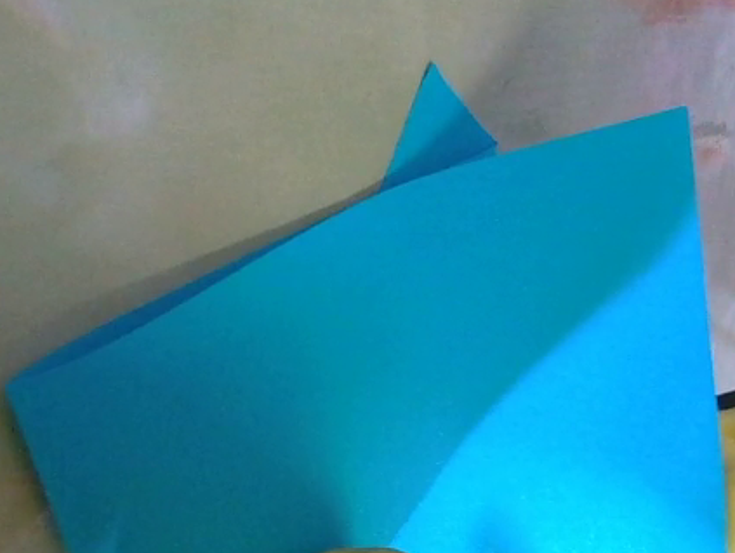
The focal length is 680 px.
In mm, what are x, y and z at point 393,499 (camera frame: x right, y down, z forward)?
(4, 31, 92)

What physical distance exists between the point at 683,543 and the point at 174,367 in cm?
9.3

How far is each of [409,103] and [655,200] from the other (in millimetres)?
40

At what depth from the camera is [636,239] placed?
10.0 centimetres

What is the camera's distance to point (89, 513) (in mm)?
59

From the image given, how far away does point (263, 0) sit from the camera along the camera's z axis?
6.8 centimetres

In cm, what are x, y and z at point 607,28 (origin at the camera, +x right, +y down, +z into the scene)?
(4.7, -4.8, 13.7)

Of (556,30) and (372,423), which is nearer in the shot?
(372,423)

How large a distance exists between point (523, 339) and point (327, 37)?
0.160ft

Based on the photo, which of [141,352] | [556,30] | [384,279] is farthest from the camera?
[556,30]

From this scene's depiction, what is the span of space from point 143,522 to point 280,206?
0.115 ft

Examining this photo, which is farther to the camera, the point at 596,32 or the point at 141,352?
the point at 596,32

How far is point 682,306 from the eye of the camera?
10.3 cm

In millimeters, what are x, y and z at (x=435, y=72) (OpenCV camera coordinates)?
(9, -27, 93)

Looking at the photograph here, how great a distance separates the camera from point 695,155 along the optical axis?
0.696 feet

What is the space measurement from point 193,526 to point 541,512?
0.06 metres

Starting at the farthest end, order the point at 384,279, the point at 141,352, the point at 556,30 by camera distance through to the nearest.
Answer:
the point at 556,30 > the point at 384,279 > the point at 141,352

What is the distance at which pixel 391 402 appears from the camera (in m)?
0.09

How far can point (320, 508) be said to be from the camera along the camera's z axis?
0.08 meters

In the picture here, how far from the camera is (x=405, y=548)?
0.10 m

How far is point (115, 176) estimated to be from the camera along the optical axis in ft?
0.19

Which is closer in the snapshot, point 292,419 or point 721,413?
point 292,419

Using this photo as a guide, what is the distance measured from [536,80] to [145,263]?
3.14 inches
